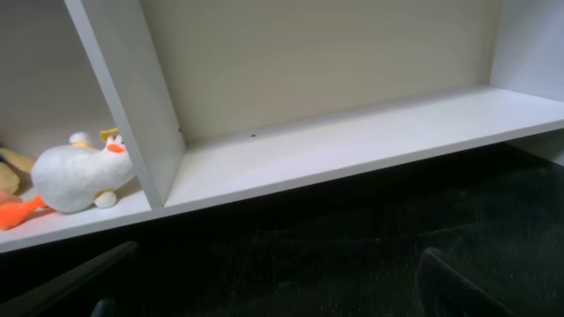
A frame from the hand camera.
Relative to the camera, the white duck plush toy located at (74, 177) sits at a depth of 0.31 m.
